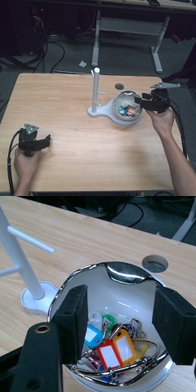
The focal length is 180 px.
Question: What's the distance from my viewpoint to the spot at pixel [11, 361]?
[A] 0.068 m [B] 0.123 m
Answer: [A] 0.068 m

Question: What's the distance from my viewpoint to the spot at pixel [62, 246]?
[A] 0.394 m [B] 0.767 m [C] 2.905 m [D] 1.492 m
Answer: [A] 0.394 m

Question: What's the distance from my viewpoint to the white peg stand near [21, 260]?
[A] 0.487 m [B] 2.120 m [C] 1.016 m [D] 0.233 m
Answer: [D] 0.233 m

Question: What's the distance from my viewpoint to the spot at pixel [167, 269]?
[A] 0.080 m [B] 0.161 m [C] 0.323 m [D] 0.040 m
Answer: [C] 0.323 m

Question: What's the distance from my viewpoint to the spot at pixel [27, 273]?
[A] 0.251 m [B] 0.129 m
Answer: [A] 0.251 m

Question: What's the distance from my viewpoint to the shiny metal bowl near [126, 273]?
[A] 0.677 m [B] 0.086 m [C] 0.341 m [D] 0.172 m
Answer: [D] 0.172 m

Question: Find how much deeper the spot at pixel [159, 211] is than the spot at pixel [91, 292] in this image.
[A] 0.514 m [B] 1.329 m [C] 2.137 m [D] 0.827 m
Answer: [B] 1.329 m

